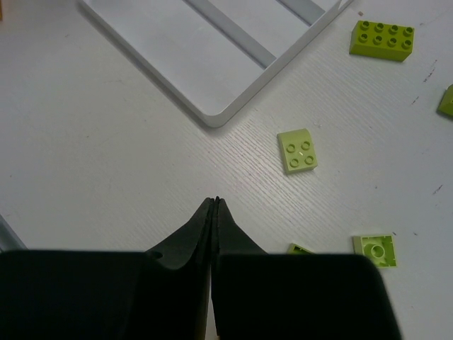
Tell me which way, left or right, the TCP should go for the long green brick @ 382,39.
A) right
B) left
A)
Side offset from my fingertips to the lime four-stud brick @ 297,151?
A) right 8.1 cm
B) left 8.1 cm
A)
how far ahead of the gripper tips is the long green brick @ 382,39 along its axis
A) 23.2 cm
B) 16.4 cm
A)
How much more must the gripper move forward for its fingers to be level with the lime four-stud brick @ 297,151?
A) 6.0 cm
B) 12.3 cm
B)
